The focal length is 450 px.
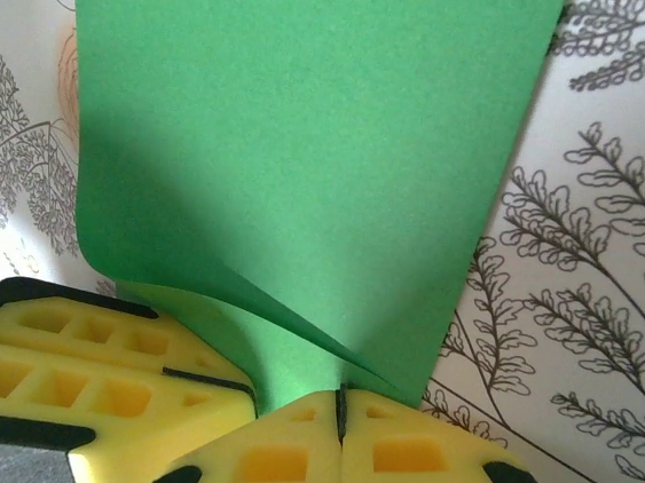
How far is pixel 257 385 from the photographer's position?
110mm

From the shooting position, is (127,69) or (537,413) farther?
(127,69)

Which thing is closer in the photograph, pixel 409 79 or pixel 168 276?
pixel 409 79

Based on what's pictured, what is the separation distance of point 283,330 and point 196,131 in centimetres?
4.7

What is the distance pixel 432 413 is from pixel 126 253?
9.0 centimetres

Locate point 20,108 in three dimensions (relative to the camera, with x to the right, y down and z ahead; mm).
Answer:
(-95, -42, 142)

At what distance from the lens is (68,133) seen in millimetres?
129

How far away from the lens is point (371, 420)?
0.07 metres

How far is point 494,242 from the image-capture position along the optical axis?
2.57 inches

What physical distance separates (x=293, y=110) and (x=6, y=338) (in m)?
0.08

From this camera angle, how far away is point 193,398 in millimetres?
98

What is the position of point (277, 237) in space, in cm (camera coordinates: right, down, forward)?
(-0.9, -0.1, 9.1)

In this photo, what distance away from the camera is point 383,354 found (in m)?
0.08

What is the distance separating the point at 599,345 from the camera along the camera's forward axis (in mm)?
61

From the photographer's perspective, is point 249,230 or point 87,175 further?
point 87,175

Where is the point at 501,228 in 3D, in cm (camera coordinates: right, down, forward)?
(2.6, -0.2, 6.4)

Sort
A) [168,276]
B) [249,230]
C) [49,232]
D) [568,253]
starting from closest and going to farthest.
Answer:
[568,253] < [249,230] < [168,276] < [49,232]

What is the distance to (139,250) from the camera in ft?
0.39

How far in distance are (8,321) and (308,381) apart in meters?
0.07

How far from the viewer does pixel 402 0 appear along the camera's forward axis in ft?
0.20

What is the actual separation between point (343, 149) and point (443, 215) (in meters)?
0.02

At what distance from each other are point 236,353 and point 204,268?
0.02 meters

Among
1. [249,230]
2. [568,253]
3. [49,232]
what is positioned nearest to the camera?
[568,253]
